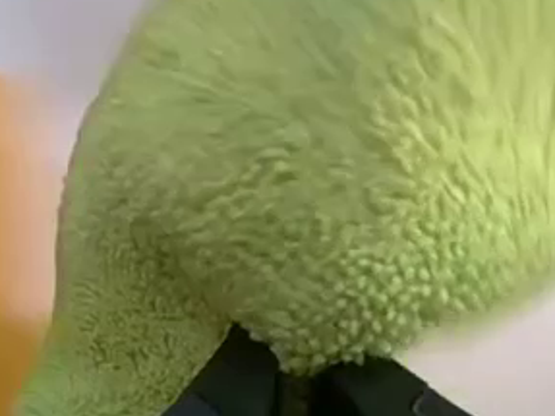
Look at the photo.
What's the depth of the point at column 526, row 107 in this frame? -> 10.5 centimetres.
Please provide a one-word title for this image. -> Fabric
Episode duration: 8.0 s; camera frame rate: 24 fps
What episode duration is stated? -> 8.0 s
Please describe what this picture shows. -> The picture shows a close-up of a fuzzy, light green fabric item above the dark tips of a gripper, with a pale background and a blurred orange area at the left.
Less than 5 centimetres from the camera: is that where the lime green towel at pixel column 379, row 169 is? Yes or no? -> No.
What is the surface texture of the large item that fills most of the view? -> Fuzzy, with small raised loops
